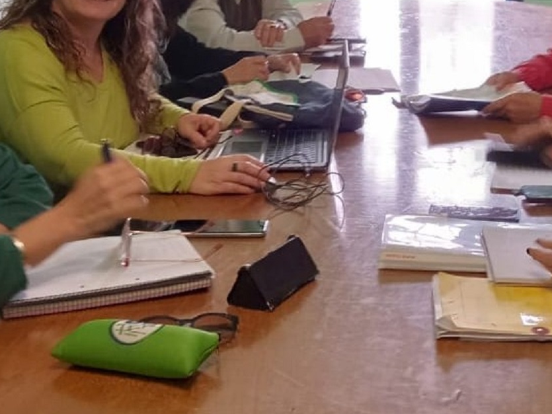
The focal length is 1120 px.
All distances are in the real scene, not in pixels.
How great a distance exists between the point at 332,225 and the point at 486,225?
0.88ft

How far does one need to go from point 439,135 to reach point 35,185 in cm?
97

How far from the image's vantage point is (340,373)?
1.36 meters

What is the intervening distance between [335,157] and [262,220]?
1.51 feet

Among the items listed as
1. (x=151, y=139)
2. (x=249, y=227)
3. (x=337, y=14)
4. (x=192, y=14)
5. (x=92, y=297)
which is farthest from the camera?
(x=337, y=14)

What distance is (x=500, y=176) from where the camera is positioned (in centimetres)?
217

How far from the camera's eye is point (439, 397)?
1289mm

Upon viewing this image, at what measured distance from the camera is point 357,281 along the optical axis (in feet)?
5.44

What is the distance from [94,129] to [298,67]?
3.06 feet

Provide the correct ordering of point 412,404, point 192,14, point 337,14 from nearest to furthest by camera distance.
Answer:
point 412,404 → point 192,14 → point 337,14

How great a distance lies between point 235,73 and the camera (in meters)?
3.06

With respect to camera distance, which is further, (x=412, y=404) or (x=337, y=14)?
(x=337, y=14)

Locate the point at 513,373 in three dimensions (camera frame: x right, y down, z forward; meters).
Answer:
(0.29, 0.20, 1.35)

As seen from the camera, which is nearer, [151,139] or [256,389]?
[256,389]

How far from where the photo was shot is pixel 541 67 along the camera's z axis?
317cm

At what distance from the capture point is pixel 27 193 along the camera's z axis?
1.90m

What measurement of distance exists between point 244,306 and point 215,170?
23.9 inches

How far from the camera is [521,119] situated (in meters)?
2.57

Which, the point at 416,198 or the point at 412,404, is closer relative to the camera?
the point at 412,404

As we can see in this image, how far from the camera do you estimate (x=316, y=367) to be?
1.38 meters

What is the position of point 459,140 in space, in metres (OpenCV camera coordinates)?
(0.41, -0.15, 2.47)

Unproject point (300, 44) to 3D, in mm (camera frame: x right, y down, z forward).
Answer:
(79, -522, 3581)

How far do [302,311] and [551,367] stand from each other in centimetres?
36
